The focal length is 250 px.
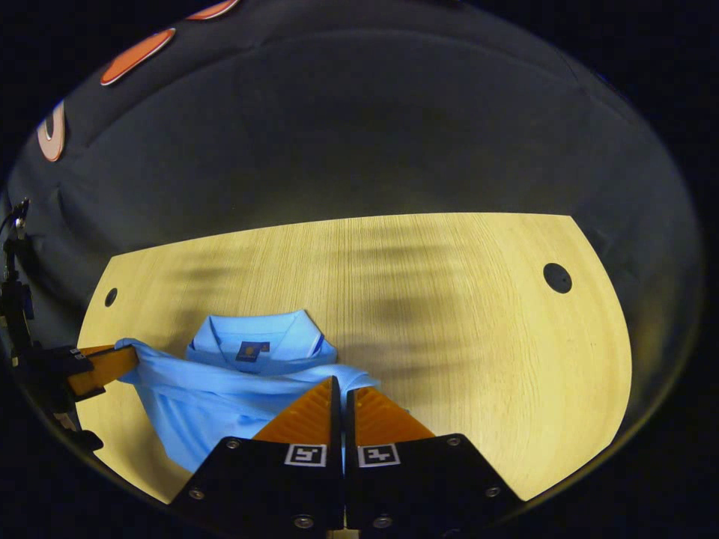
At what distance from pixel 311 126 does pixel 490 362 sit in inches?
13.45

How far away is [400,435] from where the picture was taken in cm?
7.5

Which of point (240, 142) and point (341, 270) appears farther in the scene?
point (341, 270)

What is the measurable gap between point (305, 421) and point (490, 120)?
1.095 feet

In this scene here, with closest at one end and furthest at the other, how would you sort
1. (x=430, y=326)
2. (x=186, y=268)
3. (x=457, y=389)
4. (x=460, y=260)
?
(x=457, y=389) < (x=430, y=326) < (x=460, y=260) < (x=186, y=268)

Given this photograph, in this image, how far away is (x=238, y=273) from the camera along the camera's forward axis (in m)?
0.324

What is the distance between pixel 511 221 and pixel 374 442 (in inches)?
15.95

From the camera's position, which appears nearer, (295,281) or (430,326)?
(430,326)

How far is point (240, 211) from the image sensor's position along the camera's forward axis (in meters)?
0.332

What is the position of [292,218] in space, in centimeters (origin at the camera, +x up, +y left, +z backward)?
(9.3, 10.5, -36.1)

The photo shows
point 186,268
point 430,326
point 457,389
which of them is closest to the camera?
point 457,389

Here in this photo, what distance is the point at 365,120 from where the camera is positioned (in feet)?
0.669

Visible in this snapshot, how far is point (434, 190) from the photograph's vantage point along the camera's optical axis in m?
0.311

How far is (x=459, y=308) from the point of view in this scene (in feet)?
0.851

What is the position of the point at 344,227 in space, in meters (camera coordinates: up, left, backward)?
(0.073, 0.022, -0.363)

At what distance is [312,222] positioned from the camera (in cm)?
37.8

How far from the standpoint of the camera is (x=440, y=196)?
1.055 ft

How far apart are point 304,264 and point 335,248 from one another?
5.1 cm

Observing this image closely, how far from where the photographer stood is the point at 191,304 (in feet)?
0.965

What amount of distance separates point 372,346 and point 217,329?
0.195m

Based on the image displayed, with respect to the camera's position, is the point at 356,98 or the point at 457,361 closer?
the point at 356,98

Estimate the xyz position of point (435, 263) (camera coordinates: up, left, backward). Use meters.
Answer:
(0.009, -0.100, -0.303)

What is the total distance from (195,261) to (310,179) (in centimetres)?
26.3
